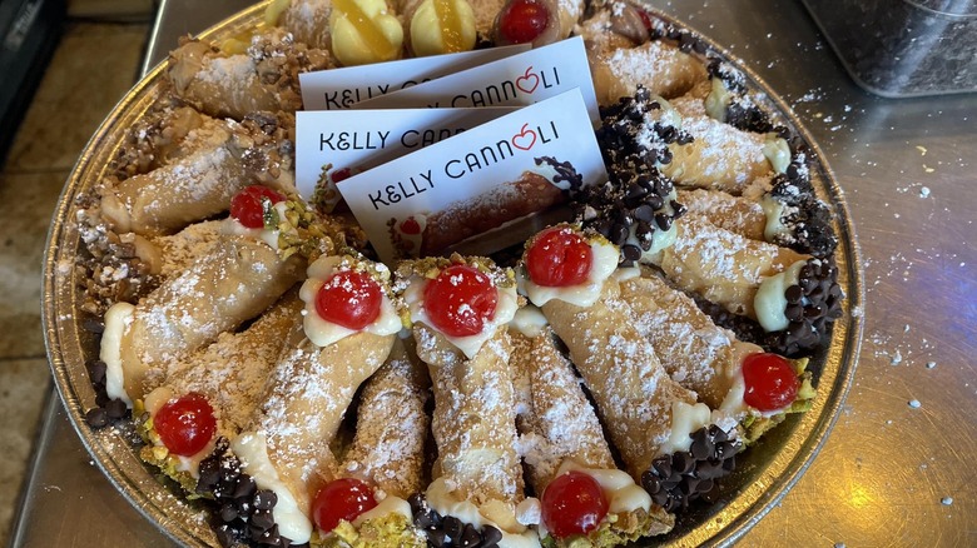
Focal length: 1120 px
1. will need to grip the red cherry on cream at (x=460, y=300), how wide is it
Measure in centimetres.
Roughly 2.2 cm
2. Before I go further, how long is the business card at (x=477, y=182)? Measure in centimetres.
Roughly 8.7 cm
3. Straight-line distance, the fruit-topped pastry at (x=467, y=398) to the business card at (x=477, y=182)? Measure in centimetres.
Roughly 8.3 cm
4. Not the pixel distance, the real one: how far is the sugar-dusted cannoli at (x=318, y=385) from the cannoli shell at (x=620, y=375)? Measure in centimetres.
Roughly 9.6 cm
